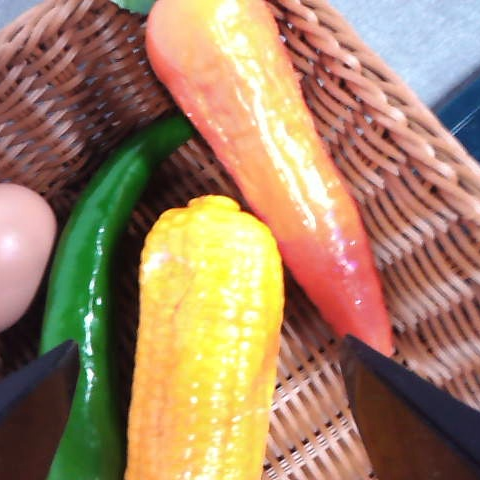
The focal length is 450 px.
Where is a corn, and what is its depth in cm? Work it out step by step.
Location: (211, 284)
Opposite edges: (138, 335), (278, 345)
Span in the image = √((278 − 138)² + (345 − 335)²) = 140 px
True span ≈ 4.4 cm
Depth = focal length × true span ÷ span in the image = 450 × 4.4 ÷ 140 = 14.1 cm
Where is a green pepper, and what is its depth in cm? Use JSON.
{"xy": [91, 450], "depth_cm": 15.0}
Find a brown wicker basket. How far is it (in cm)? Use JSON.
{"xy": [29, 110], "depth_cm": 17.2}
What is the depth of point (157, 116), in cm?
19.1
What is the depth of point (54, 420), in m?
0.106
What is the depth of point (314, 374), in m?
0.180
